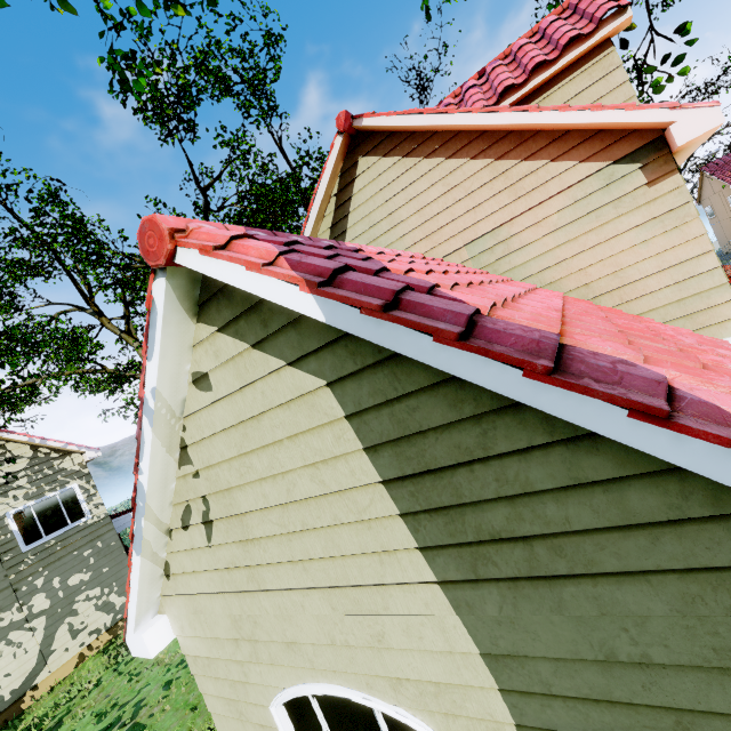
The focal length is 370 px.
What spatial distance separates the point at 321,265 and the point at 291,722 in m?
4.48

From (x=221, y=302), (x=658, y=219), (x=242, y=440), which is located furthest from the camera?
(x=658, y=219)

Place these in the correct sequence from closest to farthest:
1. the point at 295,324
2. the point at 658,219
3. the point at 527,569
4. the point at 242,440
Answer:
1. the point at 527,569
2. the point at 295,324
3. the point at 242,440
4. the point at 658,219

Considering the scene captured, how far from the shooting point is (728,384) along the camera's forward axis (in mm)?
1853

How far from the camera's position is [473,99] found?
648 cm

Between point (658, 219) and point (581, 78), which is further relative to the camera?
point (581, 78)

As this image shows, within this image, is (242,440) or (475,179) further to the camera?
(475,179)

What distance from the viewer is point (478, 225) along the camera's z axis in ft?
21.2

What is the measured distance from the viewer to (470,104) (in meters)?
6.51

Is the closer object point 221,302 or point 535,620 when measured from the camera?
point 535,620

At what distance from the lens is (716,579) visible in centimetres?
171

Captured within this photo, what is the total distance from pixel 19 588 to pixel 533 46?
19.2 m

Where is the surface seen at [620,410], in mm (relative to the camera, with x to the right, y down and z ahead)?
(1036, 183, 1483)

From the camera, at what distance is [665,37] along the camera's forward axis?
7.37 m

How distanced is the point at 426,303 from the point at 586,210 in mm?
5309

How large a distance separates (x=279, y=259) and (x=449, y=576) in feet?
7.57

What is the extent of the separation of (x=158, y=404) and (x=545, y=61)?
730 centimetres

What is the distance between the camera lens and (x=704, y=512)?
5.47ft

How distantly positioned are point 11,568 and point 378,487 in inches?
603

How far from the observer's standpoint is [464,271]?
4977 millimetres

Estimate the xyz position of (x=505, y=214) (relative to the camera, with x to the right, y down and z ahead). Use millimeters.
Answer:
(2378, -2572, 6211)

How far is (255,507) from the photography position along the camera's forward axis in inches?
125

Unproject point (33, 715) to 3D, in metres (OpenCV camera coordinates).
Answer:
(-9.21, 9.72, 10.15)
